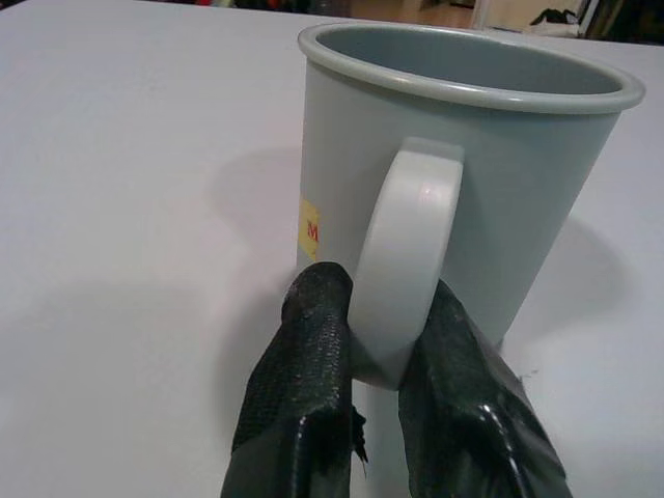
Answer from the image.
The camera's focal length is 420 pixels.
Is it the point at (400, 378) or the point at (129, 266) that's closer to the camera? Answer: the point at (400, 378)
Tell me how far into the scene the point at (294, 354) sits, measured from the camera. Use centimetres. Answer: about 6.3 cm
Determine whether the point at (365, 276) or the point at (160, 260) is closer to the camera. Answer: the point at (365, 276)
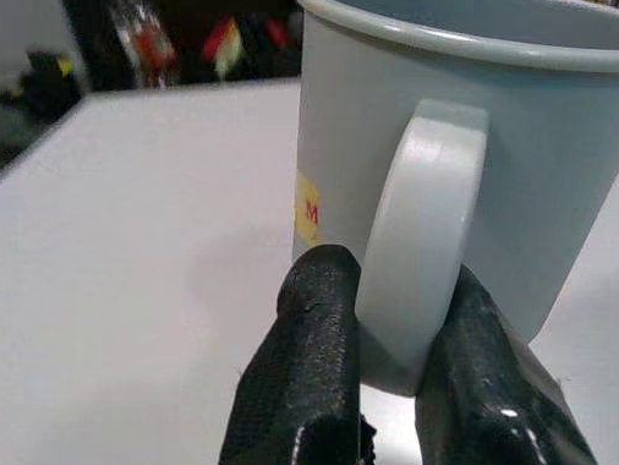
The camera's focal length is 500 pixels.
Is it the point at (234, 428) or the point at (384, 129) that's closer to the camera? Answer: the point at (234, 428)
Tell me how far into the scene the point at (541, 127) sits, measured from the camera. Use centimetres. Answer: about 8.5 cm
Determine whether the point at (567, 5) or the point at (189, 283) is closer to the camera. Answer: the point at (567, 5)
